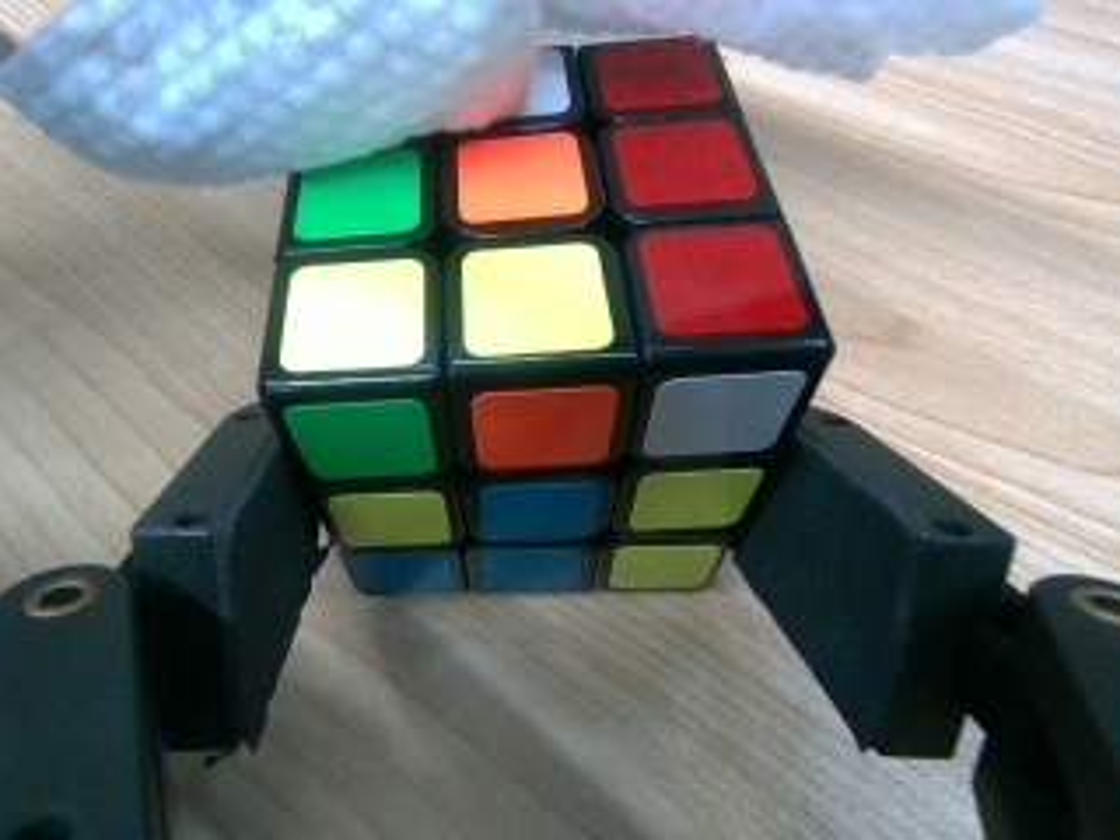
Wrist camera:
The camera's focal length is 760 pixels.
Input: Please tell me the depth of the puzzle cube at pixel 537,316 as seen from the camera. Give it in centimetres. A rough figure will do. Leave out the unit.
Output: 7
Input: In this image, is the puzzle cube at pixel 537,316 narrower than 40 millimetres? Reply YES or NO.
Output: NO
